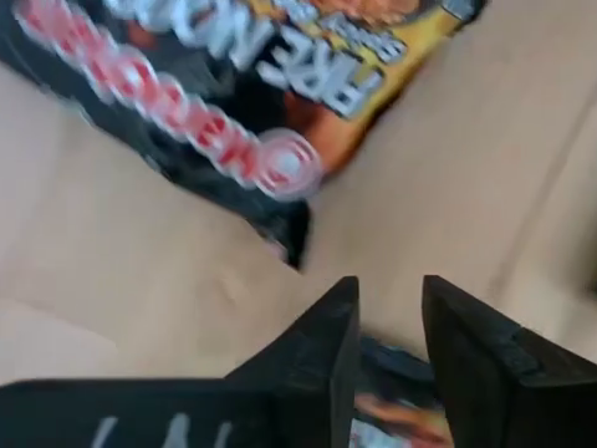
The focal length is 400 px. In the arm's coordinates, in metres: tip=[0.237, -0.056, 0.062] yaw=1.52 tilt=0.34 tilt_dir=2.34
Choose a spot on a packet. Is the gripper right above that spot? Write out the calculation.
Packet: at (379, 398)
Where the gripper would land: (343, 255)
Offset right in the picture: about 0.010 m
Offset up in the picture: about -0.055 m
Picture right, in the arm's axes = (cos(yaw), sin(yaw)) = (cos(1.52), sin(1.52)) = (0.051, 0.999)
Picture up, in the arm's axes = (-sin(yaw), cos(yaw)) = (-0.999, 0.051)
Move = offset right * picture right + offset up * picture up = 0.010 * (0.051, 0.999) + (-0.055) * (-0.999, 0.051) = (0.055, 0.007) m
Goal = tip + move = (0.237, -0.056) + (0.055, 0.007) = (0.292, -0.049) m
Distance to move = sqrt(0.055^2 + 0.007^2) = 0.055 m
Lined up (within 0.02 m)? 0.055 >= 0.02, so no
